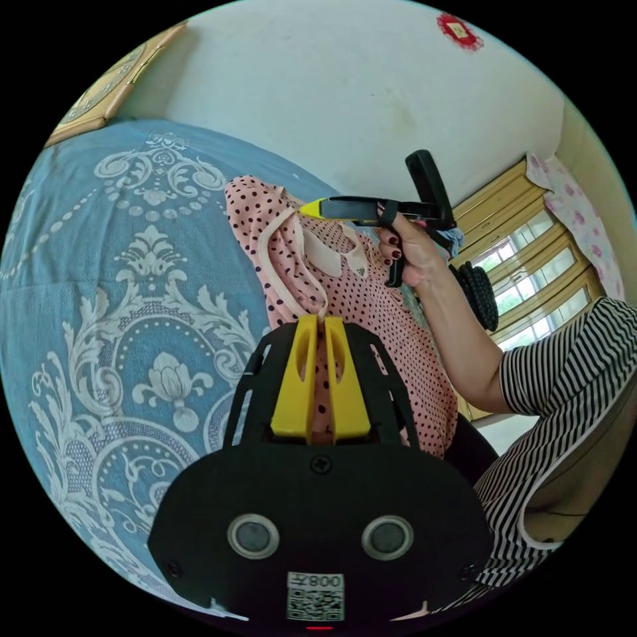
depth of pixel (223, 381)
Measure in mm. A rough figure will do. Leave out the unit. 184
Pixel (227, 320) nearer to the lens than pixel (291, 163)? Yes
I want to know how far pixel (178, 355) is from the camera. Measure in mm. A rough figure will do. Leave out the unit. 161
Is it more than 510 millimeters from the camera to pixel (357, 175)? Yes
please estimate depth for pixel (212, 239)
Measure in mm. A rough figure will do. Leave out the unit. 250
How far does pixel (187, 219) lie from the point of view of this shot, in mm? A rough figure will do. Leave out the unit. 228
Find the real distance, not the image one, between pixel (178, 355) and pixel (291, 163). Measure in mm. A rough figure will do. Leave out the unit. 937
